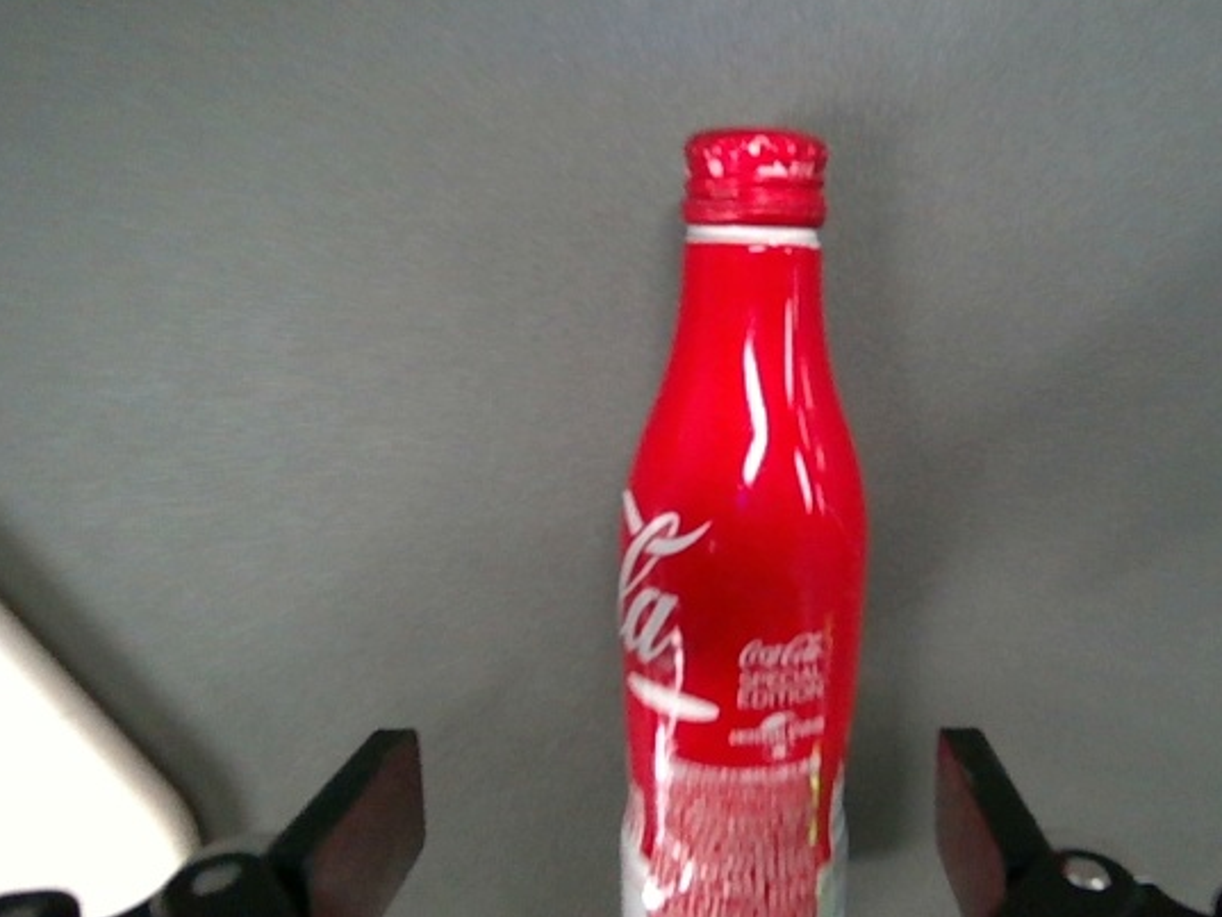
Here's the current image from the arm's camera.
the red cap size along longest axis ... 1 inch
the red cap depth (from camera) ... 6 inches
